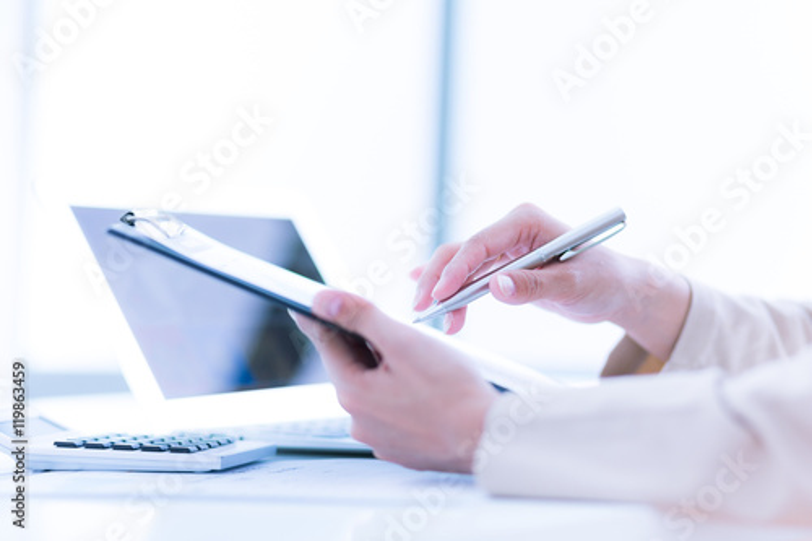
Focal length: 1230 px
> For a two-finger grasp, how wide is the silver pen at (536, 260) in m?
Around 0.011 metres across.
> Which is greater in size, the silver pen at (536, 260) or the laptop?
That's the laptop.
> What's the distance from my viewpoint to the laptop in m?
It's roughly 0.848 metres from the lens.
